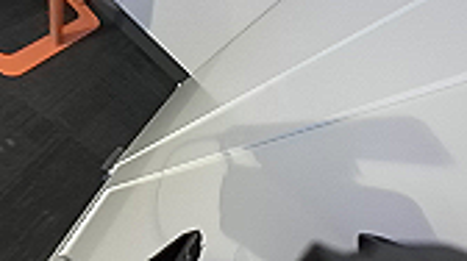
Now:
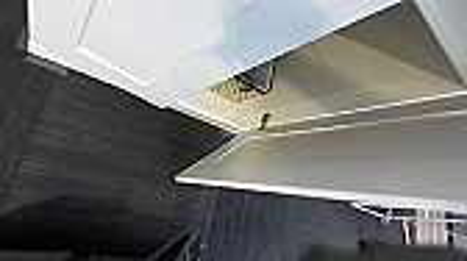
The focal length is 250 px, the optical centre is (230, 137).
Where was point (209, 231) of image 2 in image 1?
out of view
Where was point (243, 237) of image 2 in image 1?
out of view
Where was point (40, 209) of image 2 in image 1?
out of view
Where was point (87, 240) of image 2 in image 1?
out of view
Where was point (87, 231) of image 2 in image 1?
out of view
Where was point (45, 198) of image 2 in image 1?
out of view
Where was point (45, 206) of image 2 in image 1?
out of view
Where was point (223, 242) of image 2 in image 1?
out of view
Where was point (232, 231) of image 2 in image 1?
out of view
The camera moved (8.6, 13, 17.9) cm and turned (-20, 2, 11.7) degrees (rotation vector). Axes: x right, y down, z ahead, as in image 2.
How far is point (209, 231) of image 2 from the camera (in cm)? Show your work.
Match in image 1: out of view, so can't triangulate
Estimated depth ~ 102.7 cm
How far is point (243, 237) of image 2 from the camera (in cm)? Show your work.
Match in image 1: out of view, so can't triangulate
Estimated depth ~ 113.4 cm
